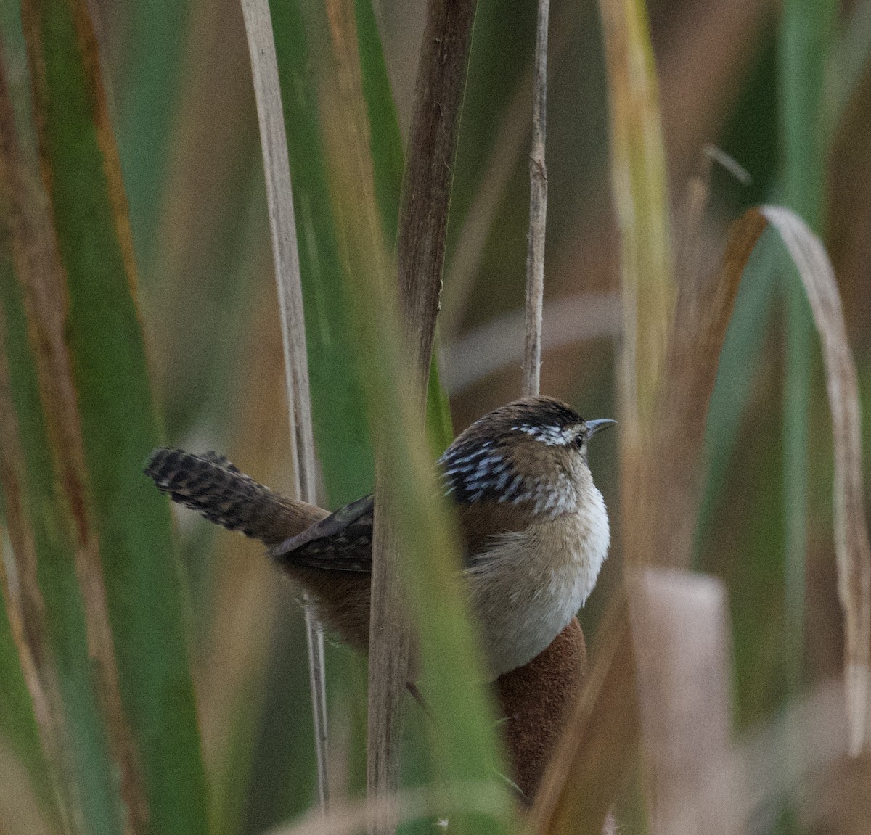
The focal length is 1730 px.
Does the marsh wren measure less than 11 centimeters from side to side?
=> Yes
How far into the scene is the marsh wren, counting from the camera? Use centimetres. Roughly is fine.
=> 38
